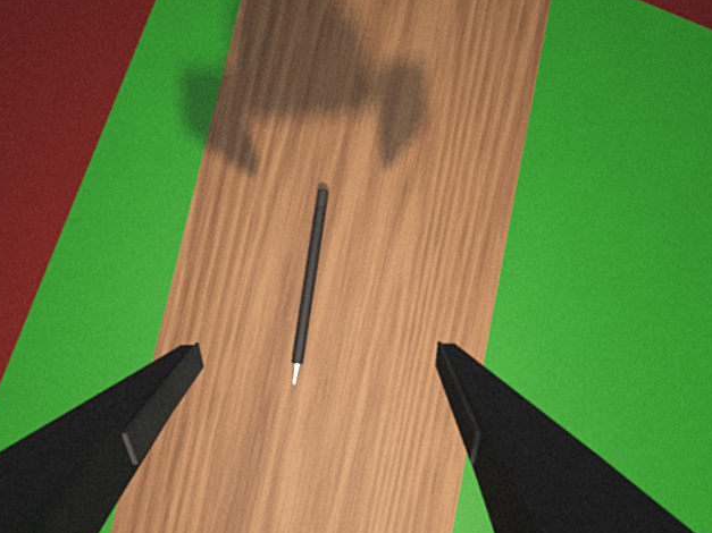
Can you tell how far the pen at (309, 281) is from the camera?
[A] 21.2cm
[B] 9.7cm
[A]

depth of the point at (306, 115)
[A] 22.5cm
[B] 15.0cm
[A]

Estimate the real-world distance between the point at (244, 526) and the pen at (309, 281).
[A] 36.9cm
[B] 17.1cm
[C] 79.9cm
[B]

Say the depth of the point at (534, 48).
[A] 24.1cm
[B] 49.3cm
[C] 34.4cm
[A]

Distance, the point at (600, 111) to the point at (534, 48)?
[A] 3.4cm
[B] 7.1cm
[B]

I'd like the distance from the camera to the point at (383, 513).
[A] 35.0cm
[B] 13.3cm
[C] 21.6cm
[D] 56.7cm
[C]

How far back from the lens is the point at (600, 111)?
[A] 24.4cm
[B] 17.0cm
[A]

